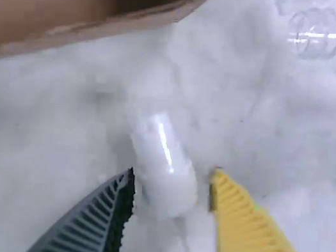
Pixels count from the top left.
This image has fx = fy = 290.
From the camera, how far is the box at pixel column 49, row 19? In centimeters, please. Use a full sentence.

In camera coordinates, the box at pixel column 49, row 19 has a depth of 13.3 cm.

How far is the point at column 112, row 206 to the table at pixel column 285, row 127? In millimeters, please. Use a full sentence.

As the crow flies, the point at column 112, row 206 to the table at pixel column 285, row 127 is 97 mm.

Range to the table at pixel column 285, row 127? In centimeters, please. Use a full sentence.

Looking through the camera, the table at pixel column 285, row 127 is about 15.1 cm away.

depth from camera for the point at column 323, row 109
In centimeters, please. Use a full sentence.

The range from the camera to the point at column 323, row 109 is 15.1 cm.

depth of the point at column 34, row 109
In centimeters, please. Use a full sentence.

The estimated depth of the point at column 34, row 109 from the camera is 13.4 cm.

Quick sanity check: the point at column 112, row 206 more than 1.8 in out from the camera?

yes

